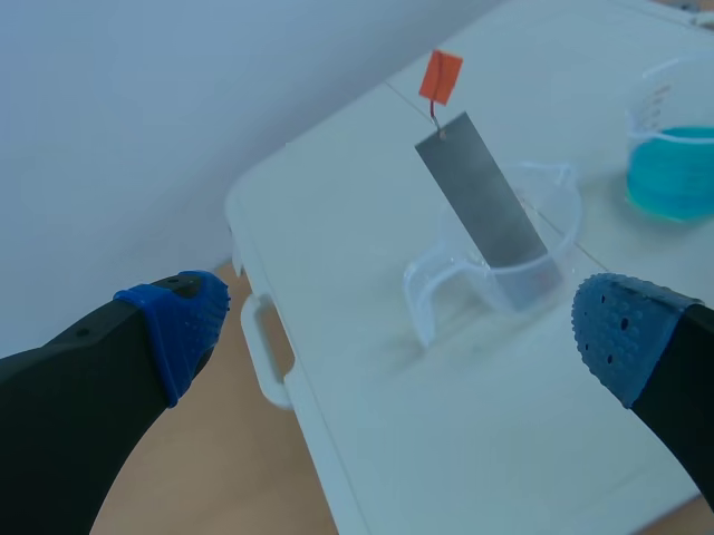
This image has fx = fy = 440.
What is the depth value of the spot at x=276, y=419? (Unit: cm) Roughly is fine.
approx. 63 centimeters
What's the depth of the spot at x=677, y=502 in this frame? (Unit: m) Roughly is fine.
approx. 0.25 meters
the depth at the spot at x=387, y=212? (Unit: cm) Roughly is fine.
approx. 46 centimeters
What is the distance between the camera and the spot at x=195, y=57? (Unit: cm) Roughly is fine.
approx. 62 centimeters
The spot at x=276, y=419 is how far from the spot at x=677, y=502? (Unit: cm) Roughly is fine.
approx. 49 centimeters
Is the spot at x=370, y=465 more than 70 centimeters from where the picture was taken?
no
